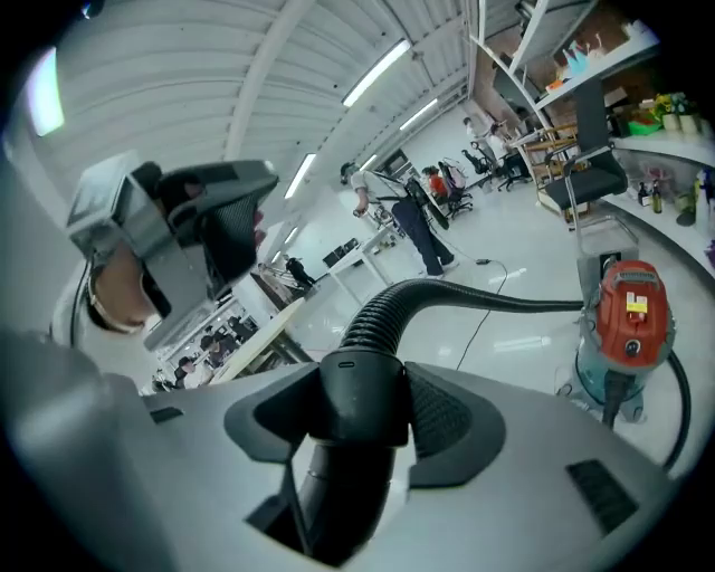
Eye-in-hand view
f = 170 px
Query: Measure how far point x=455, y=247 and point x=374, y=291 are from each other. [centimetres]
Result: 139.6 centimetres.
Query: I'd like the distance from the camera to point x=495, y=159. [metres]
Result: 2.315 metres.
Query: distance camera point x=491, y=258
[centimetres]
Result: 138.4 centimetres.
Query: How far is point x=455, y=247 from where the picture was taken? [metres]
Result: 2.115 metres.
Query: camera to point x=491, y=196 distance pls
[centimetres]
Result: 288.6 centimetres.
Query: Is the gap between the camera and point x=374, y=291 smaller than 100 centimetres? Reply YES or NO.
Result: NO.
